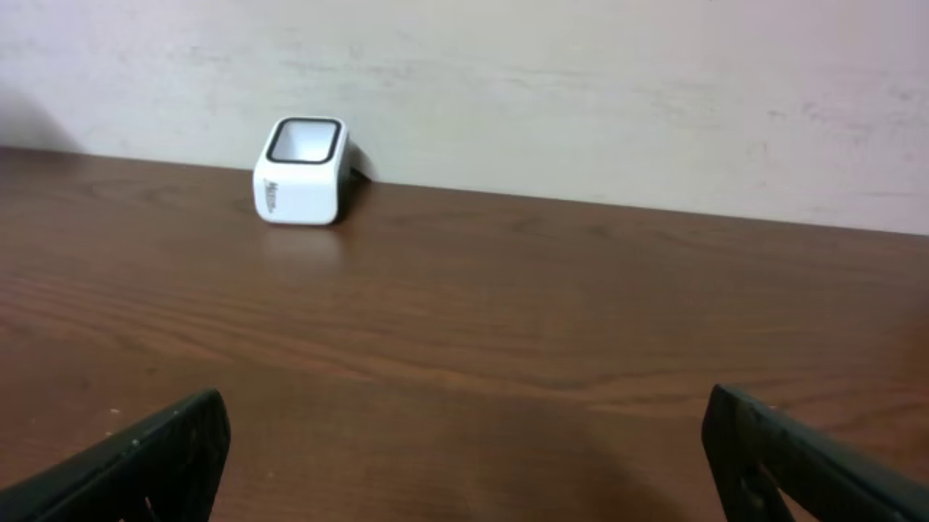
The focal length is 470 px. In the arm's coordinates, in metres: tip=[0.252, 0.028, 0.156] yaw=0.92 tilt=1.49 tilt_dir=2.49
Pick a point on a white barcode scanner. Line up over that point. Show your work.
White barcode scanner: at (301, 168)
Where the gripper would land: below the image
Error right in the image ≈ -0.167 m
Error up in the image ≈ 0.399 m
Image right, in the arm's axes = (cos(yaw), sin(yaw)) = (cos(0.92), sin(0.92)) = (0.606, 0.796)
Image up, in the arm's axes = (-sin(yaw), cos(yaw)) = (-0.796, 0.606)
Move = error right × image right + error up × image up = -0.167 × (0.606, 0.796) + 0.399 × (-0.796, 0.606) = (-0.419, 0.109) m
Target = tip + move = (0.252, 0.028) + (-0.419, 0.109) = (-0.167, 0.137) m
Length of the move = √((-0.419)² + 0.109²) = 0.433 m
Lined up already (within 0.02 m)? 0.433 ≥ 0.02, so no
